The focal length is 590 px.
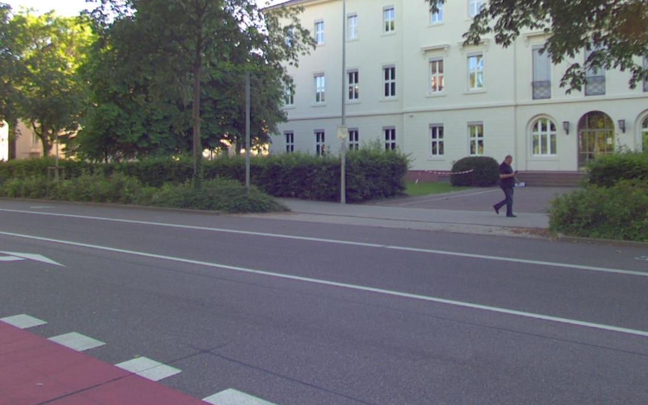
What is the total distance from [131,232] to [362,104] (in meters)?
29.7

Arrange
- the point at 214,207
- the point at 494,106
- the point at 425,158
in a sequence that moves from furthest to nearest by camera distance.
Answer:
the point at 425,158
the point at 494,106
the point at 214,207

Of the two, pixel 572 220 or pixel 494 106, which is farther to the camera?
pixel 494 106

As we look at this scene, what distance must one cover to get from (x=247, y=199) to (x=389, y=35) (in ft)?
80.0

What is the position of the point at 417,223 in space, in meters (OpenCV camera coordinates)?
(2.53, 0.53, 16.31)

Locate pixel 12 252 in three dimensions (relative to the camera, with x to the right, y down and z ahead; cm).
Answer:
(-508, 79, 970)

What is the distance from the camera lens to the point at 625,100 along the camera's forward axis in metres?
30.2

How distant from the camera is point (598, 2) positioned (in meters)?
10.8

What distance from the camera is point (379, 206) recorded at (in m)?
21.9

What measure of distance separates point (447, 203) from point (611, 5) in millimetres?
12841

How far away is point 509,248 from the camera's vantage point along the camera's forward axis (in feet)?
35.1

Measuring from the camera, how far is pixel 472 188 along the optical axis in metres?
30.0

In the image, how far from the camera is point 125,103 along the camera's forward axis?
106ft

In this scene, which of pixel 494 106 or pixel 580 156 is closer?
pixel 580 156

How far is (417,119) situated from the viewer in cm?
3785

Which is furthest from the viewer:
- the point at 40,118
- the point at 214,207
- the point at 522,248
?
the point at 40,118

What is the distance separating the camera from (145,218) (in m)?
16.9

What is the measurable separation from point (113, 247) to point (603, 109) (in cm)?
2799

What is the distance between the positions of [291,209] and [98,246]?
9409 millimetres

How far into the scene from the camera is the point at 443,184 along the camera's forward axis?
34.2 metres

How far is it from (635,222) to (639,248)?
115cm

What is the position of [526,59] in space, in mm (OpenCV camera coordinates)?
(11484, -7854, 33280)
